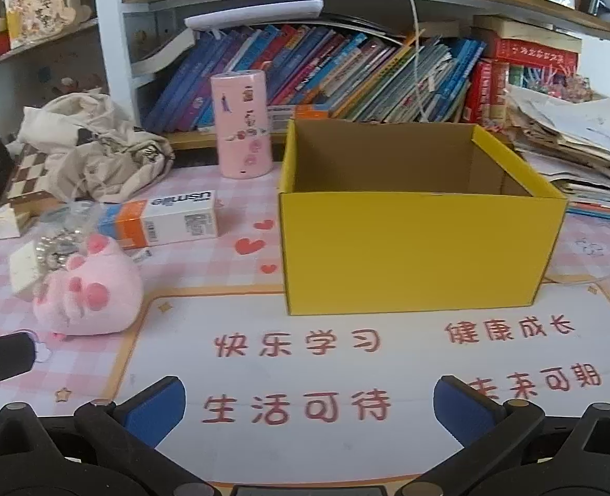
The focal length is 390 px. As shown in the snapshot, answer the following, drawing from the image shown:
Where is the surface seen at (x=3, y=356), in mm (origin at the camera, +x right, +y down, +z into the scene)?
(-129, 42, 124)

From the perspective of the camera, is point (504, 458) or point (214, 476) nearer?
point (504, 458)

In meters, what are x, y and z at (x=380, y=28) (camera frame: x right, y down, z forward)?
(0.136, -0.408, 0.630)

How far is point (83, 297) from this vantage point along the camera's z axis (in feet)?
0.924

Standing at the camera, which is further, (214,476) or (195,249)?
(195,249)

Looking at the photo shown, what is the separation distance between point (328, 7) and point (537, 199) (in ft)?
1.995

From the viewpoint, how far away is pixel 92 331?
30.6 centimetres

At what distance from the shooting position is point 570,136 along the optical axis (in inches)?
17.21

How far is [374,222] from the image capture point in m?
0.287

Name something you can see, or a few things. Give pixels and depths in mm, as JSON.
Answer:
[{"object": "open yellow cardboard box", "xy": [417, 248], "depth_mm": 299}]

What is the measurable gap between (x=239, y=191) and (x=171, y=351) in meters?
0.303

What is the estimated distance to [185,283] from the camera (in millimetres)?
384

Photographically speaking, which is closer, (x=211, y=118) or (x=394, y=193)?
(x=394, y=193)

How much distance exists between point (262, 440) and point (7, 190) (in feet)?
2.022

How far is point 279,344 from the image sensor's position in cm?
31.2

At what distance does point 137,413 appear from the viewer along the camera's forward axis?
0.088m

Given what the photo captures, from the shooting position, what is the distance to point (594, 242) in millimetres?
436

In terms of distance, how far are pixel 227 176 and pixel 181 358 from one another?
1.192 feet
